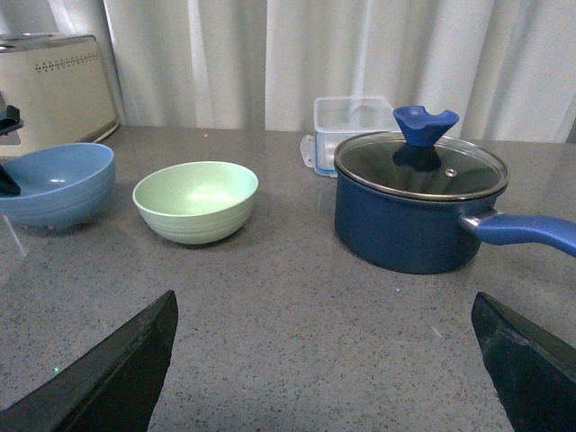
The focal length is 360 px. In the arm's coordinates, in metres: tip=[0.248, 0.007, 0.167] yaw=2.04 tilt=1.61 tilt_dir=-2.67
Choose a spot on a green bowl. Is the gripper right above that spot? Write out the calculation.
Green bowl: pixel (194, 202)
Spot straight below the gripper: below the picture
Gap right in the picture ≈ -0.128 m
Gap up in the picture ≈ 0.322 m
Picture right, in the arm's axes = (cos(yaw), sin(yaw)) = (cos(2.04), sin(2.04)) = (-0.452, 0.892)
Picture up, in the arm's axes = (-sin(yaw), cos(yaw)) = (-0.892, -0.452)
Move = gap right × picture right + gap up × picture up = -0.128 × (-0.452, 0.892) + 0.322 × (-0.892, -0.452) = (-0.229, -0.260) m
New position = tip + move = (0.248, 0.007) + (-0.229, -0.260) = (0.019, -0.253) m
Length of the move = √((-0.229)² + (-0.260)²) = 0.346 m
Lined up (within 0.02 m)? 0.346 ≥ 0.02, so no
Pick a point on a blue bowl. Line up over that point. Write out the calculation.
Blue bowl: pixel (68, 191)
Spot straight below the gripper: below the picture
Gap right in the picture ≈ -0.228 m
Gap up in the picture ≈ 0.245 m
Picture right, in the arm's axes = (cos(yaw), sin(yaw)) = (cos(2.04), sin(2.04)) = (-0.452, 0.892)
Picture up, in the arm's axes = (-sin(yaw), cos(yaw)) = (-0.892, -0.452)
Move = gap right × picture right + gap up × picture up = -0.228 × (-0.452, 0.892) + 0.245 × (-0.892, -0.452) = (-0.115, -0.314) m
New position = tip + move = (0.248, 0.007) + (-0.115, -0.314) = (0.133, -0.307) m
Length of the move = √((-0.115)² + (-0.314)²) = 0.334 m
Lined up before the move (within 0.02 m)? 0.334 ≥ 0.02, so no
